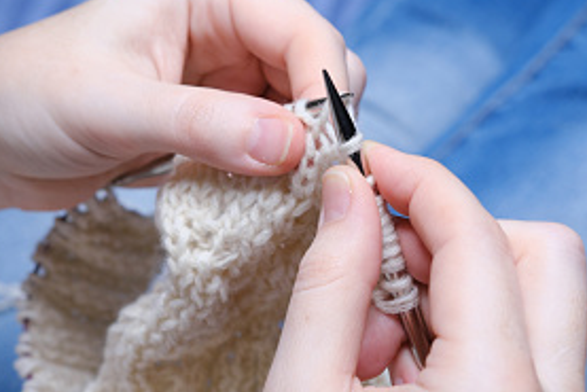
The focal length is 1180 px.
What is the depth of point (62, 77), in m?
0.40
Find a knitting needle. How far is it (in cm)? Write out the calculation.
Location: (412, 314)
Edge pixels: (325, 70), (424, 365)
Apparent size = √((424 - 325)² + (365 - 70)²) = 311 px
Actual size ≈ 9.3 cm
Depth = focal length × actual size / apparent size = 1180 × 9.3 / 311 = 35.3 cm
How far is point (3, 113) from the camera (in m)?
0.41
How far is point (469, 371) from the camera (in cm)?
30.4
